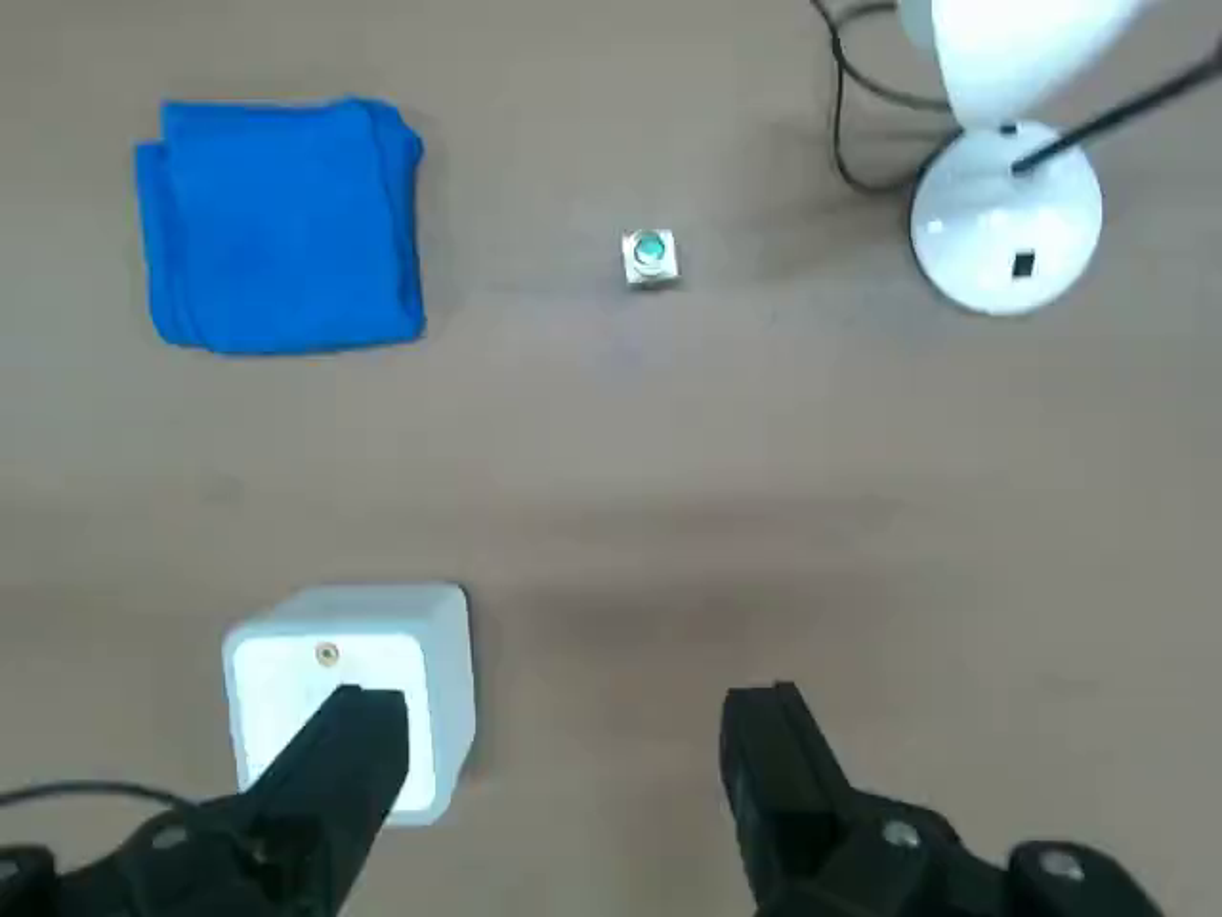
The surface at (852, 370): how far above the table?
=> 0.0 centimeters
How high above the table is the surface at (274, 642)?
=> 12.1 centimeters
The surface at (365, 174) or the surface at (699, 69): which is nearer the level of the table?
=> The surface at (699, 69)
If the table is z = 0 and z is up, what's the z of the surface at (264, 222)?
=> 3.4 centimeters
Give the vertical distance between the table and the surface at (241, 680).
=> 12.1 centimeters
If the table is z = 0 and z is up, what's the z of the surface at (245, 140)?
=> 3.3 centimeters
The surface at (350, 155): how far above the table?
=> 3.4 centimeters
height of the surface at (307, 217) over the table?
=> 3.3 centimeters
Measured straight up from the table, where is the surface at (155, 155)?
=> 2.1 centimeters
